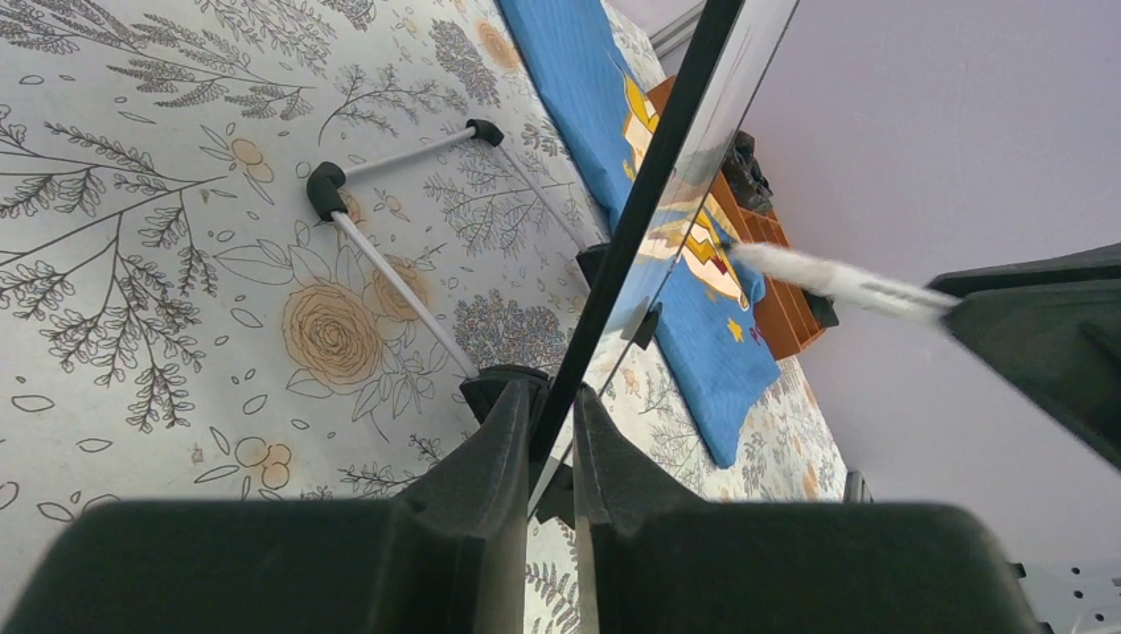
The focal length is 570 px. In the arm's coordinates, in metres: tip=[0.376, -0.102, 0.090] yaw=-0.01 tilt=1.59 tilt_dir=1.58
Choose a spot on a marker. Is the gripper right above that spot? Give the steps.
Marker: pixel (842, 283)
Going straight down, the gripper lands at: (555, 393)
Error right in the image ~ 0.045 m
Error up in the image ~ 0.030 m
Image right, in the arm's axes = (cos(yaw), sin(yaw)) = (cos(-0.01), sin(-0.01)) = (1.000, -0.010)
Image up, in the arm's axes = (-sin(yaw), cos(yaw)) = (0.010, 1.000)
Move = error right * image right + error up * image up = 0.045 * (1.000, -0.010) + 0.030 * (0.010, 1.000) = (0.045, 0.030) m
Goal = tip + move = (0.376, -0.102) + (0.045, 0.030) = (0.421, -0.072) m
Length of the move = sqrt(0.045**2 + 0.030**2) = 0.054 m
Lined up (within 0.02 m)? 0.054 >= 0.02, so no
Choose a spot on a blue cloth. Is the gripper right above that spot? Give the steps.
Blue cloth: pixel (714, 346)
Going straight down, the gripper lands at: (555, 393)
Error right in the image ~ 0.281 m
Error up in the image ~ 0.222 m
Image right, in the arm's axes = (cos(yaw), sin(yaw)) = (cos(-0.01), sin(-0.01)) = (1.000, -0.010)
Image up, in the arm's axes = (-sin(yaw), cos(yaw)) = (0.010, 1.000)
Move = error right * image right + error up * image up = 0.281 * (1.000, -0.010) + 0.222 * (0.010, 1.000) = (0.283, 0.219) m
Goal = tip + move = (0.376, -0.102) + (0.283, 0.219) = (0.659, 0.117) m
Length of the move = sqrt(0.283**2 + 0.219**2) = 0.358 m
Lined up (within 0.02 m)? 0.358 >= 0.02, so no
